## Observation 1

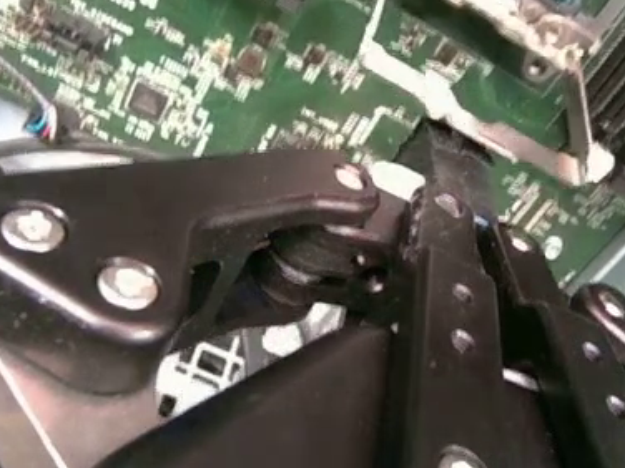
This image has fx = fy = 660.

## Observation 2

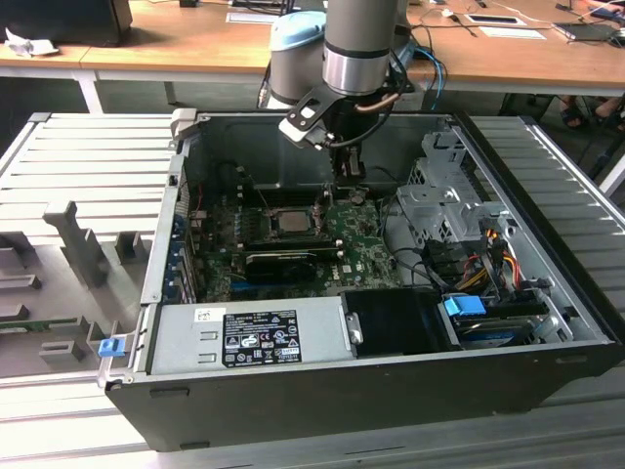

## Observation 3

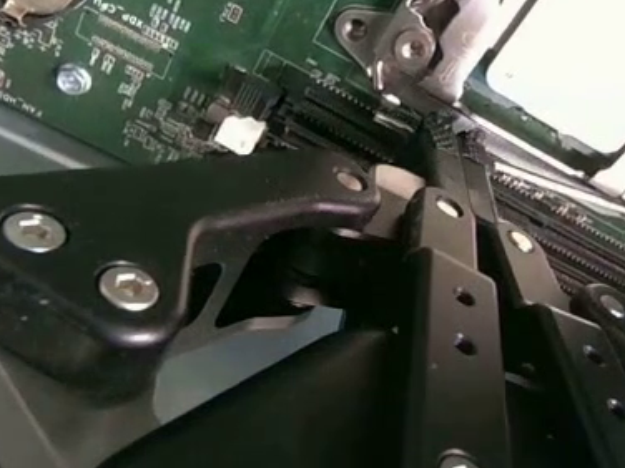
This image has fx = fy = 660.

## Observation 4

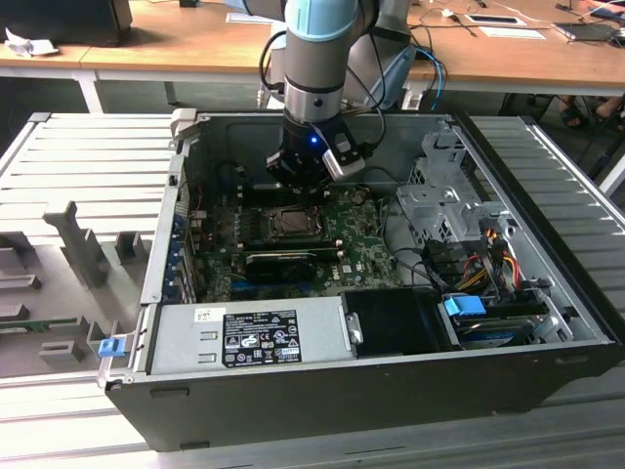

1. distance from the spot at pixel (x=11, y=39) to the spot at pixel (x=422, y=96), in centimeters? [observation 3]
approx. 9.7 cm
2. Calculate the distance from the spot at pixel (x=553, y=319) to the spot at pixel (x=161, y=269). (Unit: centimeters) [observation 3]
approx. 5.6 cm
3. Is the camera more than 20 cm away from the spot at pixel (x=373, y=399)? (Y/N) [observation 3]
N
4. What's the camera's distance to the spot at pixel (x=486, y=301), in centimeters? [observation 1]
approx. 9.2 cm
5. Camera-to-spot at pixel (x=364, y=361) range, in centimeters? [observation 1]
approx. 8.1 cm
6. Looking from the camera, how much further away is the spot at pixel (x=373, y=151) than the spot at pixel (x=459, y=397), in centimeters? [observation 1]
approx. 14.7 cm
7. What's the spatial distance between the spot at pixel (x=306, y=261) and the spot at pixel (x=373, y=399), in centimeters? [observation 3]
approx. 3.5 cm
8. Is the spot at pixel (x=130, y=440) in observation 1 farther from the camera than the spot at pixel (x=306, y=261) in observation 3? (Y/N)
N
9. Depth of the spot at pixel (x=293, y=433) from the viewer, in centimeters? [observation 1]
approx. 6.8 cm
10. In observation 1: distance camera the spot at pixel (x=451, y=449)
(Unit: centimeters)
approx. 6.5 cm
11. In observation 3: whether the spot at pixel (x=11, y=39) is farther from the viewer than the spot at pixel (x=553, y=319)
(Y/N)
Y
